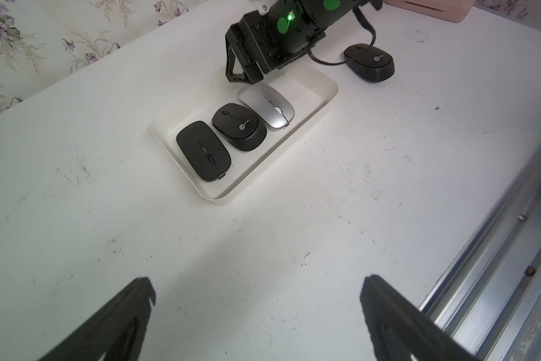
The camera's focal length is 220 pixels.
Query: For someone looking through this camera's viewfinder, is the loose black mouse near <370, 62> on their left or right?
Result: right
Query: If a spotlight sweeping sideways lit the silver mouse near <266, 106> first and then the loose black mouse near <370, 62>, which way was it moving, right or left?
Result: right
